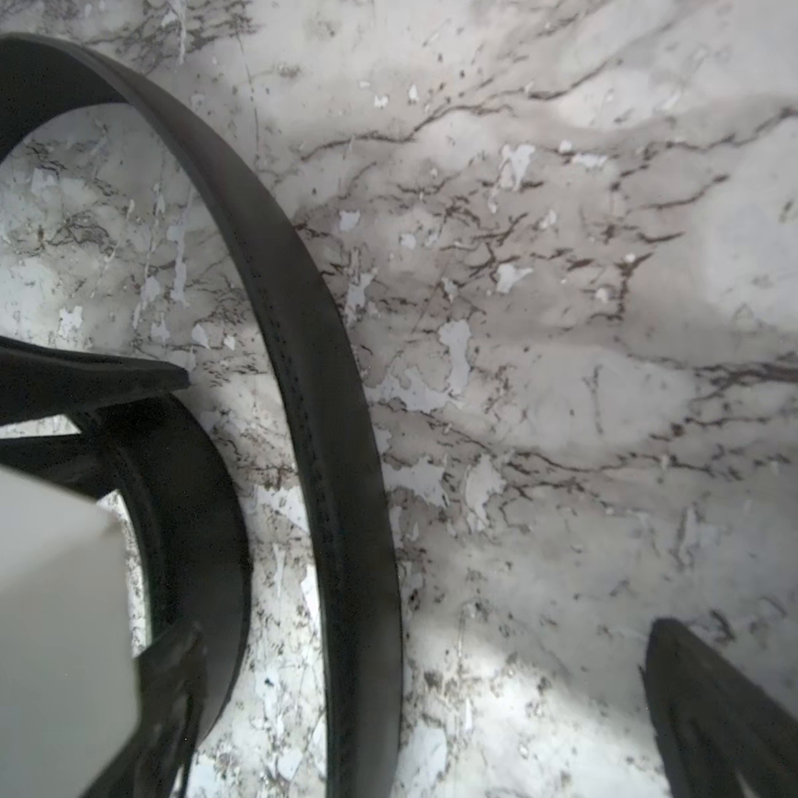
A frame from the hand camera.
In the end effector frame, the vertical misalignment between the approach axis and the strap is 0.11 meters up.
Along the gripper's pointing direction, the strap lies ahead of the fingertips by 0.14 meters.
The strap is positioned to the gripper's left.
